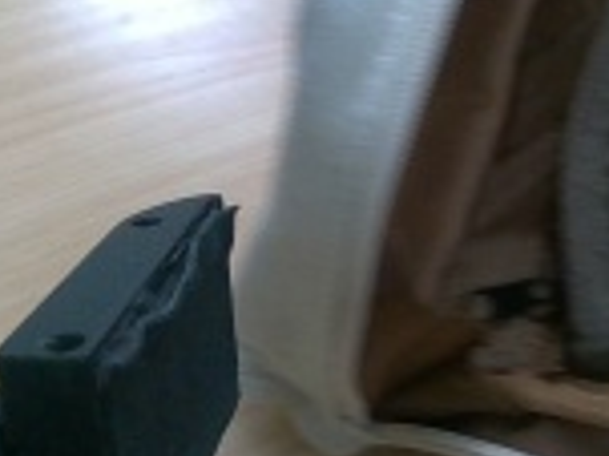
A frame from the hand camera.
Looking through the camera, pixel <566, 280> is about 15.2 centimetres away.
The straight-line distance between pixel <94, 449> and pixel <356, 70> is 6.1 centimetres.
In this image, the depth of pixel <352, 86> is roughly 11.6 centimetres.
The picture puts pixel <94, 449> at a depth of 7.7 centimetres.
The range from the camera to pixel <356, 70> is 11.6 centimetres.
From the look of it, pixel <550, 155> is 18.1 centimetres from the camera.
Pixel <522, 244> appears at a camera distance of 17.0 centimetres.
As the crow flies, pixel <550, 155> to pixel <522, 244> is 2.3 centimetres.
